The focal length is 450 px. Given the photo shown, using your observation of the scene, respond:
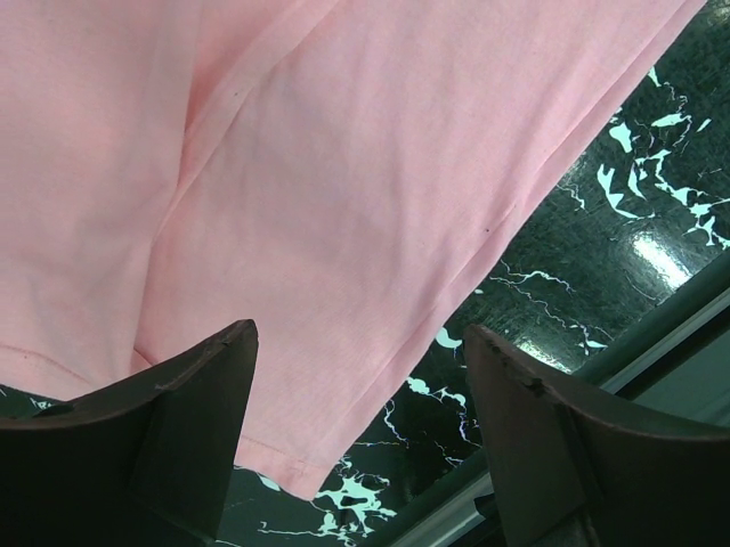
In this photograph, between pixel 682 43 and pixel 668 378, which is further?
pixel 668 378

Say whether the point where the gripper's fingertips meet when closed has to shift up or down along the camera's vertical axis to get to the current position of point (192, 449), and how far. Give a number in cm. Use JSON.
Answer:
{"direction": "down", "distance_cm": 1.8}

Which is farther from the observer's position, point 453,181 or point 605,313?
point 605,313

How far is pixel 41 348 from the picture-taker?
225mm

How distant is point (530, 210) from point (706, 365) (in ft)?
0.495

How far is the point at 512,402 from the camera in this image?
10.5cm

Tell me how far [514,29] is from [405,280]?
115 millimetres

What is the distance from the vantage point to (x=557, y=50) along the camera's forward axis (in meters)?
0.174

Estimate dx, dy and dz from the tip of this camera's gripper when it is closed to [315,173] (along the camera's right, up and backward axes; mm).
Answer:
(-20, 64, -44)

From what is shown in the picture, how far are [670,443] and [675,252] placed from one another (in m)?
0.208

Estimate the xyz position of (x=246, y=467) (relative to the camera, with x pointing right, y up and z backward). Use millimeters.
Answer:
(-73, -116, -268)

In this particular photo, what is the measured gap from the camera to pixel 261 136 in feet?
0.606

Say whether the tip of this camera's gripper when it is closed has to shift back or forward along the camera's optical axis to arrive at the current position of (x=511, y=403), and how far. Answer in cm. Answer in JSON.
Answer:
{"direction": "back", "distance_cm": 4.3}

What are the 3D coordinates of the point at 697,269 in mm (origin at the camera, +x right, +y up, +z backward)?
(168, 4, -224)

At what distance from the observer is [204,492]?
0.103 metres

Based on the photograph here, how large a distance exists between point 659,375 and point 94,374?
0.314 metres

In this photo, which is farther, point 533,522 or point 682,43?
point 682,43

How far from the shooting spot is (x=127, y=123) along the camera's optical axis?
0.180m

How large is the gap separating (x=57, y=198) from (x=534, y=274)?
0.223 metres

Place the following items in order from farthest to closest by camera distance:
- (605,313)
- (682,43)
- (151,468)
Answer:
(605,313) → (682,43) → (151,468)

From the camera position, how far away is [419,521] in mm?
315

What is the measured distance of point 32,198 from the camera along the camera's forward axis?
0.628 ft

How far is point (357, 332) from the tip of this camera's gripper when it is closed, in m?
0.081

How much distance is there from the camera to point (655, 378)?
0.836 ft

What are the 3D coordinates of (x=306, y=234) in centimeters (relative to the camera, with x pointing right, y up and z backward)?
(-2.8, 2.0, -20.5)

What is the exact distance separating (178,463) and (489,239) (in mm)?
161

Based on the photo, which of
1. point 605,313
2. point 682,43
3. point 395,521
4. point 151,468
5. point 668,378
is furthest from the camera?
point 395,521
